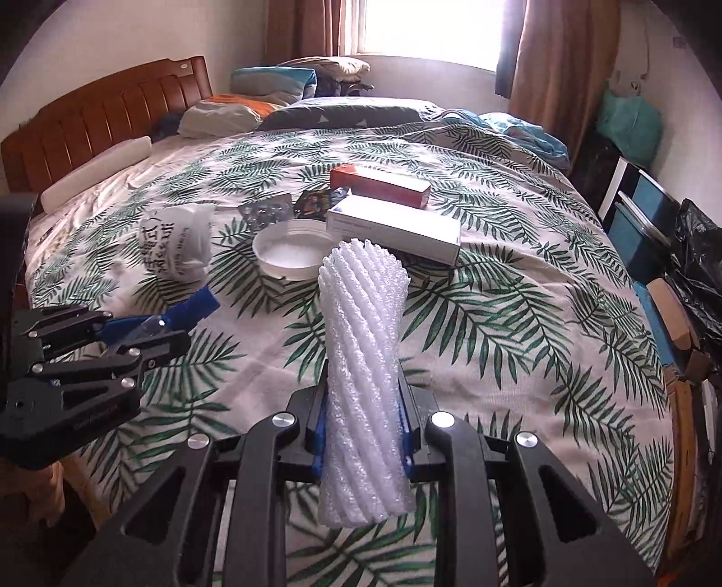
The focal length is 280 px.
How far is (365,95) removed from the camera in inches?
61.94

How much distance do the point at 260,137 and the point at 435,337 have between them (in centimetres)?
92.8

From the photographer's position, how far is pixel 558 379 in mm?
167

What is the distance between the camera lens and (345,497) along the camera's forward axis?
0.060 metres

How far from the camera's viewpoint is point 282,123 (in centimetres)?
85.5

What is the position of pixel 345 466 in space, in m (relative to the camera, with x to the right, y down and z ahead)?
(-0.003, 0.046, 0.067)

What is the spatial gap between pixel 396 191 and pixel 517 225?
0.178 meters

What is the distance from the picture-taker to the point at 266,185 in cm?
42.0

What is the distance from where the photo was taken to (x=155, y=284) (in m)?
0.246

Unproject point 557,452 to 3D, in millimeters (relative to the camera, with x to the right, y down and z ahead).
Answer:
(134, 101, 129)

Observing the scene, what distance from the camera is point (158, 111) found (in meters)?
1.044

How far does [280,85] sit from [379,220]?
1.291 meters

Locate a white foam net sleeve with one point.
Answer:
(363,370)

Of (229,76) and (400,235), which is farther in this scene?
(229,76)

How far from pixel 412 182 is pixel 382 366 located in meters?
0.316

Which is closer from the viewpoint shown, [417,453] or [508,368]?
[417,453]

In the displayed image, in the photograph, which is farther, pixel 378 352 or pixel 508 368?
pixel 508 368

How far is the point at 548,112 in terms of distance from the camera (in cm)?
110.5
